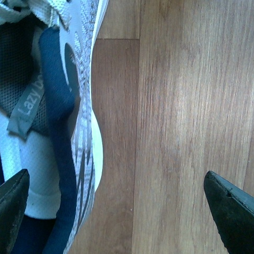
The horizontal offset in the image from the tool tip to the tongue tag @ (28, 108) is 0.055 m left.
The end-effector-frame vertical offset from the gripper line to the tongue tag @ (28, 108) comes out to 0.012 m up.
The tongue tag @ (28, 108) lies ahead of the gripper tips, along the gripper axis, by 0.051 m.
